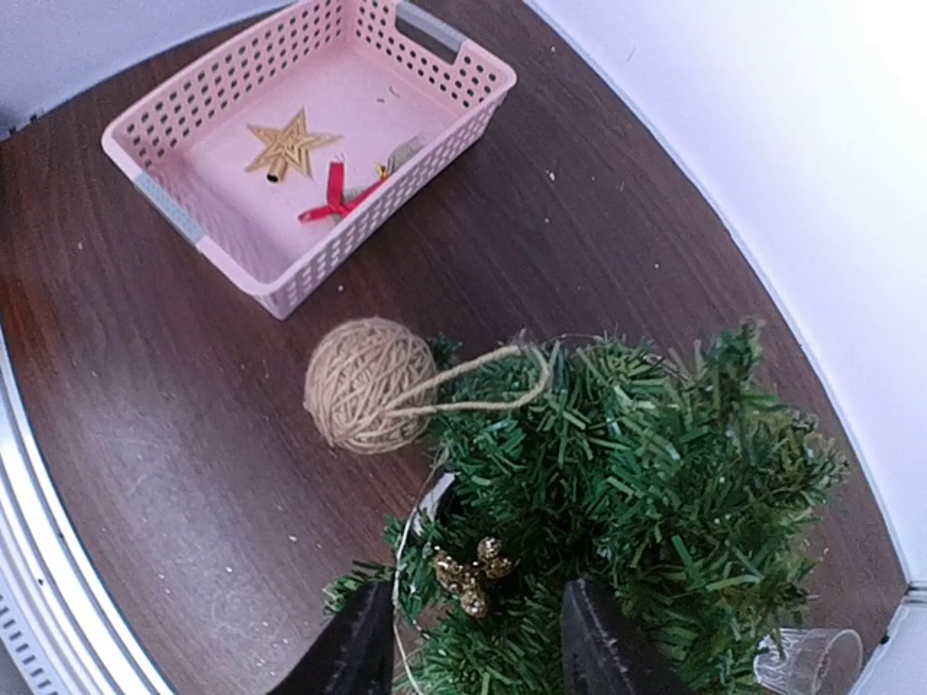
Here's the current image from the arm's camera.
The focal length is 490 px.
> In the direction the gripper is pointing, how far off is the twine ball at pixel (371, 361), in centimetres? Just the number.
9.8
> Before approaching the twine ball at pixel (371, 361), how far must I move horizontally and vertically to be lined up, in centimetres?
left 3.8, up 1.0
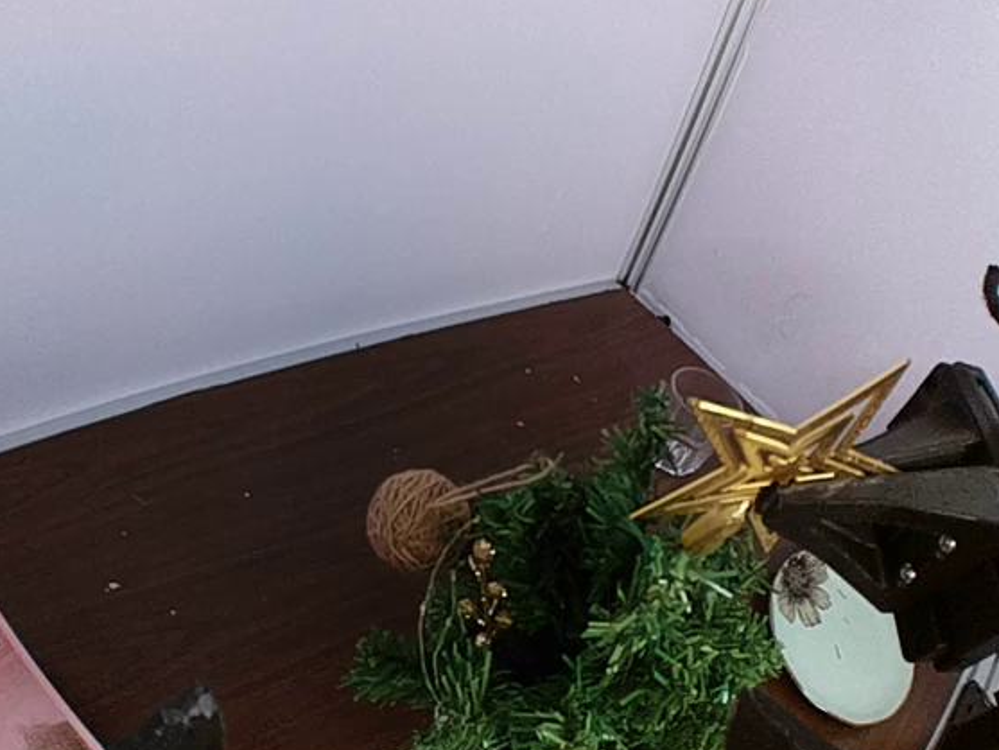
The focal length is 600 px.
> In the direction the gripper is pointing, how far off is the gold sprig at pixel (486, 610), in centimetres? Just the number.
12.3
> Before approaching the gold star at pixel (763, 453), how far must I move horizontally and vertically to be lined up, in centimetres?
right 8.0, up 1.4
